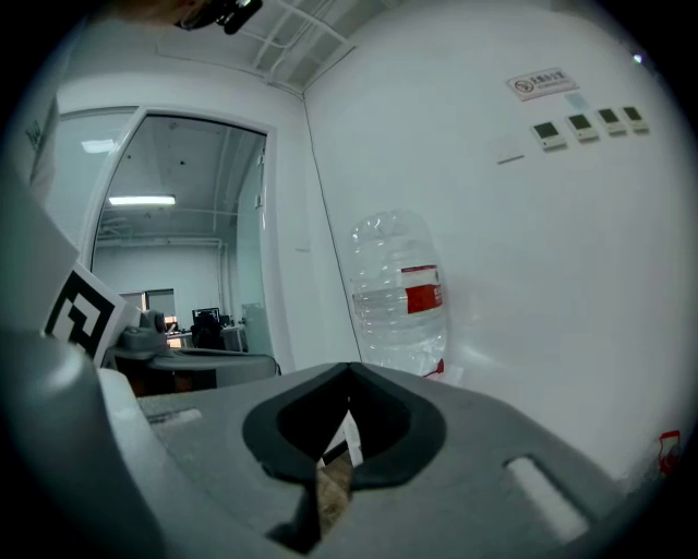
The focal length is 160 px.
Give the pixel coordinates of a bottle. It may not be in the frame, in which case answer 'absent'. x=397, y=295
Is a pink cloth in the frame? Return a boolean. false
